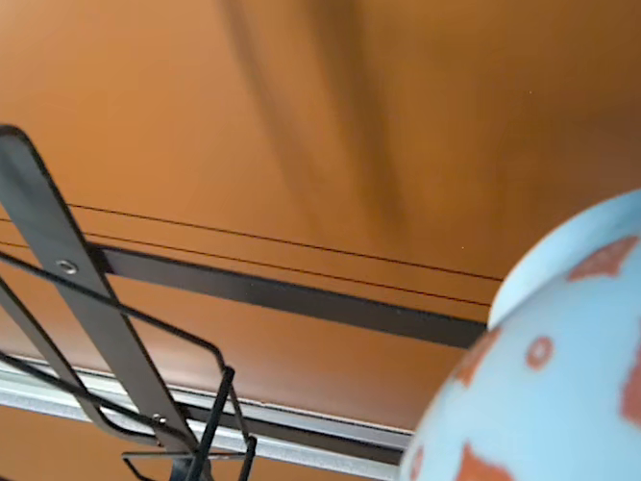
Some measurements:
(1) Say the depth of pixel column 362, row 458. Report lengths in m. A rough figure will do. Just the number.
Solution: 0.71
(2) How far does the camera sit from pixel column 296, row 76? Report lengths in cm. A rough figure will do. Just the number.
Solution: 23
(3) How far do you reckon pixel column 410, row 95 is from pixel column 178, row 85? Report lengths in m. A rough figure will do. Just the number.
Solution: 0.09
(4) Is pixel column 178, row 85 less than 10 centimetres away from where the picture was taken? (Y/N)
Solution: N
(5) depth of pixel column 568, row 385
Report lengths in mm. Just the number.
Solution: 59
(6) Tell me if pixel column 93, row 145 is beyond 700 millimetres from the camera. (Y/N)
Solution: N
